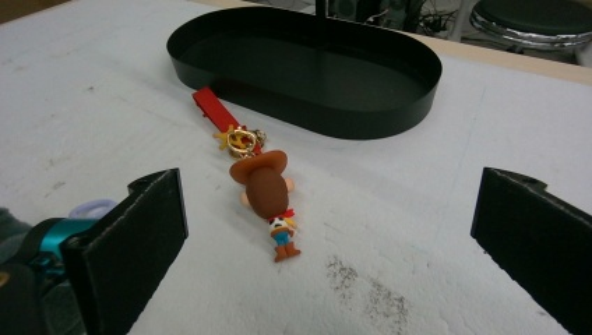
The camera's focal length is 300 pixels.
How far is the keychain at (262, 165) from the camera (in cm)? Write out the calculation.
Actual span ≈ 3.8 cm
Opposite edges: (234, 179), (284, 155)
Span in the image = √((284 - 234)² + (179 - 155)²) = 55 px
Distance from the camera = focal length · actual span / span in the image = 300 · 3.8 / 55 = 20.7 cm
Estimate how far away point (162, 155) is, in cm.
24.6
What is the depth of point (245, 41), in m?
0.387
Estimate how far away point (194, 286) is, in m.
0.175
